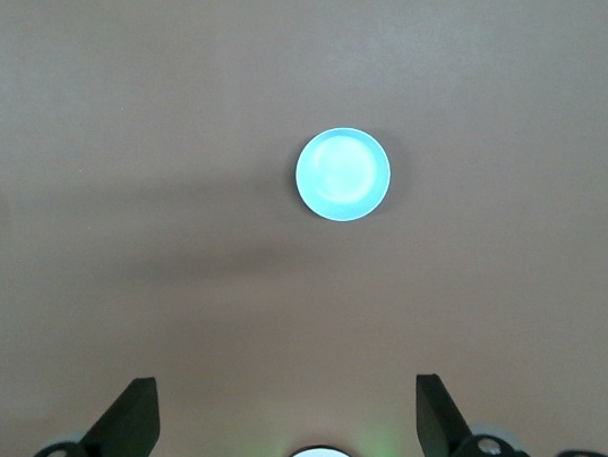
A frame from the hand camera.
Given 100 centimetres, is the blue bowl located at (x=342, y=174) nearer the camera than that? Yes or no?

Yes

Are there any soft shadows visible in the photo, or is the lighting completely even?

soft shadows are visible

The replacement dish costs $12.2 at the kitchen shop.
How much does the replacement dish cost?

$12.2

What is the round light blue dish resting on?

a plain grey-brown surface

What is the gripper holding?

nothing

